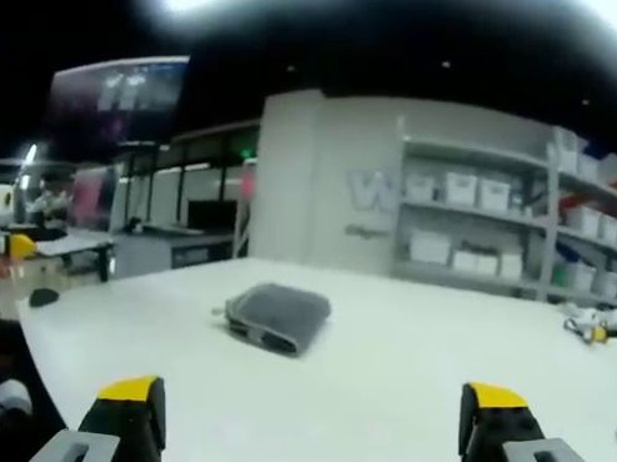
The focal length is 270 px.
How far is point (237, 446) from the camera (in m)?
0.216
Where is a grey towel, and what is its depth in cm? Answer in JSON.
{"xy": [281, 317], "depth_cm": 47.3}
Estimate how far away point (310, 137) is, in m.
2.825
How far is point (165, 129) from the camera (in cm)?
69.2
